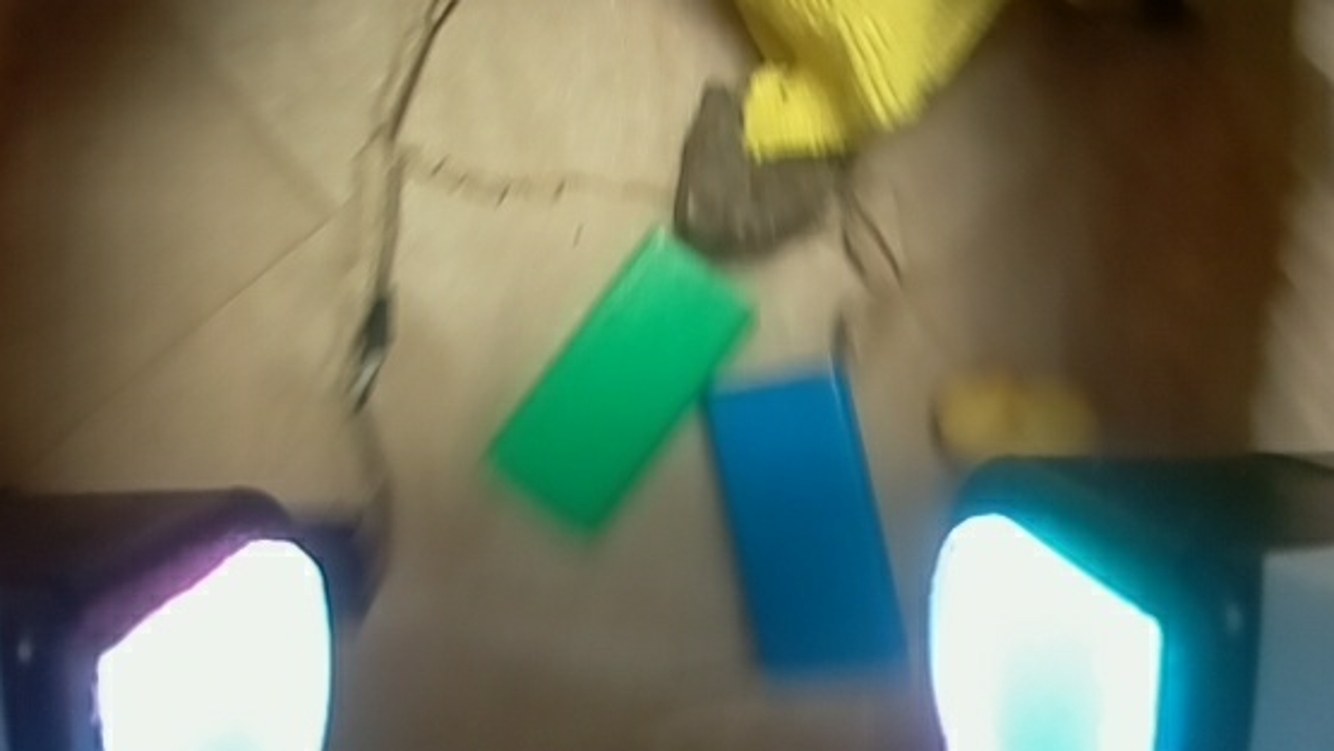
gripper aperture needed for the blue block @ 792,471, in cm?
3.2 cm
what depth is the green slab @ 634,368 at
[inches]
About 6.7 in.
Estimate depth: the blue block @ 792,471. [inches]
Its depth is about 6.6 in.
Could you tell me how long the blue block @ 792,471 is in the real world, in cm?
I'd guess 6.7 cm.
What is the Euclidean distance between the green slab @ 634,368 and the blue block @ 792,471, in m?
They're about 0.040 m apart.
